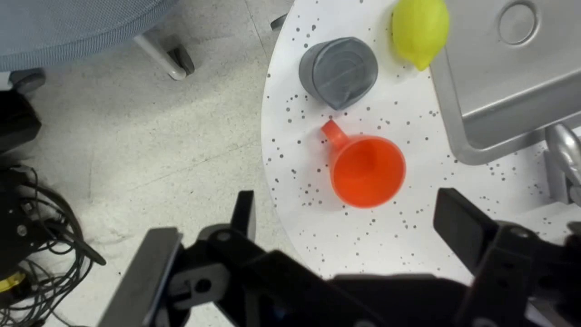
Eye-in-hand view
I'd like the distance from the camera to the lemon. (Unit: centimetres) It's 22.7 centimetres away.
Where in the image do you see the counter, and how far from the camera (in centimetres)? column 386, row 241, 31.4 centimetres
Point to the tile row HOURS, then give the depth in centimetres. I'd need a view that shows the tile row HOURS, and this one doesn't.
Need the farther of the spot at column 110, row 88 and the spot at column 519, row 260 from the camera. That's the spot at column 110, row 88.
Distance of the spot at column 302, row 294 from the lens? (Unit: centimetres) Its depth is about 8.0 centimetres.
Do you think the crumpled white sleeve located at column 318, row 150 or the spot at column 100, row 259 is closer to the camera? This image doesn't seem to have a crumpled white sleeve in it.
